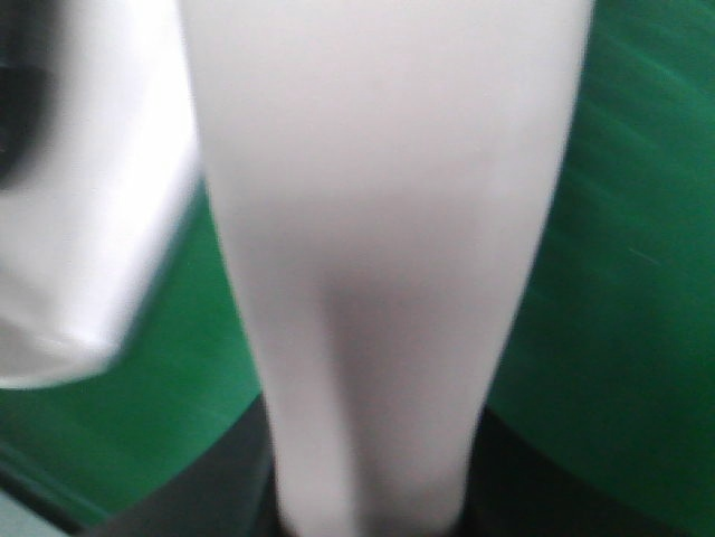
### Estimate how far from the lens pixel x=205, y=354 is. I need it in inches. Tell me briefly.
Roughly 9.0 in from the viewpoint.

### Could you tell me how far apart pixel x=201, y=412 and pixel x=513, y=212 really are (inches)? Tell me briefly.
I'd say 7.3 in.

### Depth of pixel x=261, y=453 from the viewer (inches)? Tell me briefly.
About 3.0 in from the camera.

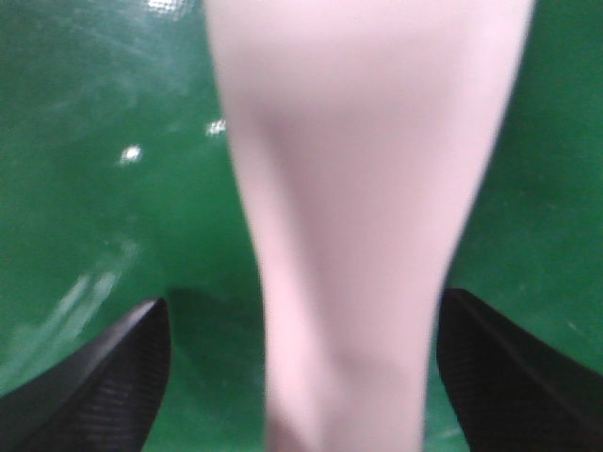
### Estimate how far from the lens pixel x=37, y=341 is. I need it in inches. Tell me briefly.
Roughly 6.0 in from the viewpoint.

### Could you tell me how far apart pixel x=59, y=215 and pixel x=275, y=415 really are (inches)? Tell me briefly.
I'd say 3.2 in.

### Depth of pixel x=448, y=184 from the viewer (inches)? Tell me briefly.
About 4.1 in from the camera.

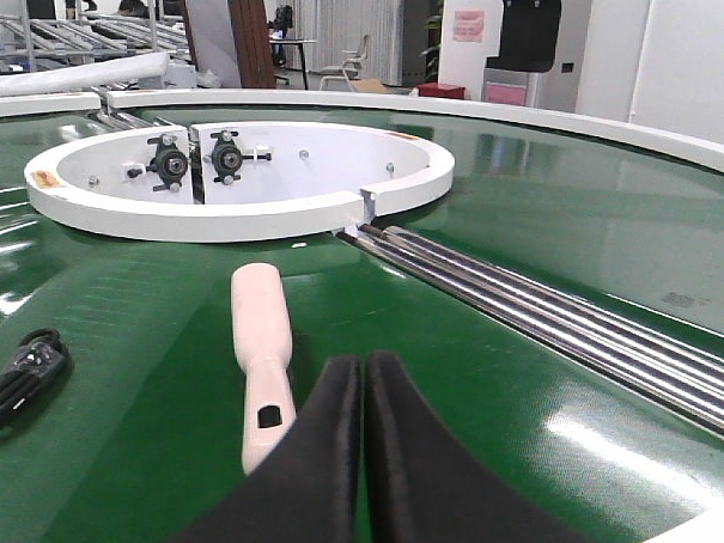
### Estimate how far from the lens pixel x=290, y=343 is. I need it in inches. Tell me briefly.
Roughly 15.1 in from the viewpoint.

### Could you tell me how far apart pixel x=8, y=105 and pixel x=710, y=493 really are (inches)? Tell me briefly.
I'd say 59.2 in.

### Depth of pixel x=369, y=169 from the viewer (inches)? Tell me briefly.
About 45.0 in from the camera.

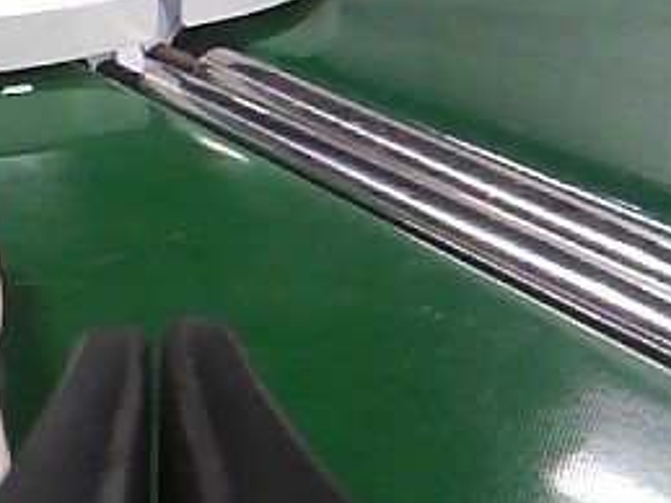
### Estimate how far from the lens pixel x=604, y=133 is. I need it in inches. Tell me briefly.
Roughly 26.7 in from the viewpoint.

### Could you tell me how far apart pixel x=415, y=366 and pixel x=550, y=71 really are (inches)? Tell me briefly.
I'd say 13.4 in.

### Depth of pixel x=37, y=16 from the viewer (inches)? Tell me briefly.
About 26.1 in from the camera.

